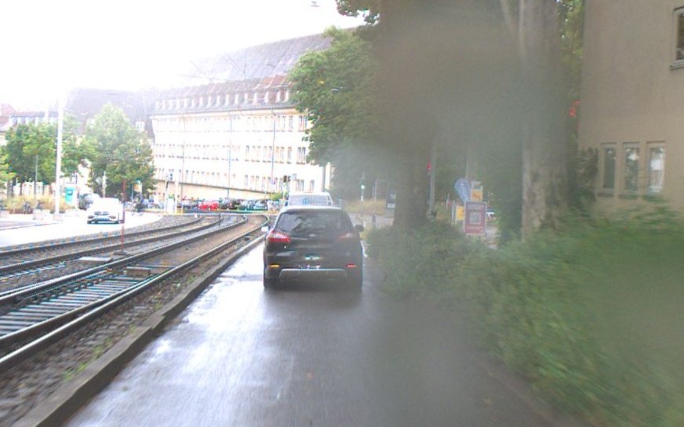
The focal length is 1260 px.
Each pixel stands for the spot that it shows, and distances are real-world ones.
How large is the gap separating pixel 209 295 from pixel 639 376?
1467cm

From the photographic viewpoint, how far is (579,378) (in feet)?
26.5

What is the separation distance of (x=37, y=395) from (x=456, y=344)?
5441 mm

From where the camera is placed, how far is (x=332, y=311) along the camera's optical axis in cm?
1838

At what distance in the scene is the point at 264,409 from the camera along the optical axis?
31.5ft

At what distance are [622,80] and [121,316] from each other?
57.6 feet

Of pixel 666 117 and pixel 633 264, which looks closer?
pixel 633 264

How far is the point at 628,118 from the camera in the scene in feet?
99.7

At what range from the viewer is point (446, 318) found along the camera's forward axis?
622 inches

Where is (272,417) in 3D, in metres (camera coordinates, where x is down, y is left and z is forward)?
(1.42, 0.51, 9.17)

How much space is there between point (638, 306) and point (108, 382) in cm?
473

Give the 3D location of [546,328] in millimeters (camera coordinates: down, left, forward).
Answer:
(819, -1531, 9430)

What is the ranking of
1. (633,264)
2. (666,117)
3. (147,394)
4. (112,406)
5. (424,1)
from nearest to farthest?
(633,264)
(112,406)
(147,394)
(666,117)
(424,1)

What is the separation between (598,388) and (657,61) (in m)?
21.8

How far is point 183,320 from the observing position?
16.6m

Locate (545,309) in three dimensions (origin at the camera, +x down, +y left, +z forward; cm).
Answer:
(72, -159, 981)

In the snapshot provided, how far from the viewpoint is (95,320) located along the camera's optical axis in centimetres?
1611

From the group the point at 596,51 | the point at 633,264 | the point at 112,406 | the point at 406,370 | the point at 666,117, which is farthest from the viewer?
the point at 596,51

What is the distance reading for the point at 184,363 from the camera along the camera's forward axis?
1235 centimetres

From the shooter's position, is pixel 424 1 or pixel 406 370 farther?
pixel 424 1

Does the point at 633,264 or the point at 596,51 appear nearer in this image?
the point at 633,264

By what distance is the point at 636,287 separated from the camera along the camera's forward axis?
799 cm

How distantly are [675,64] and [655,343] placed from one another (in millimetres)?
21208
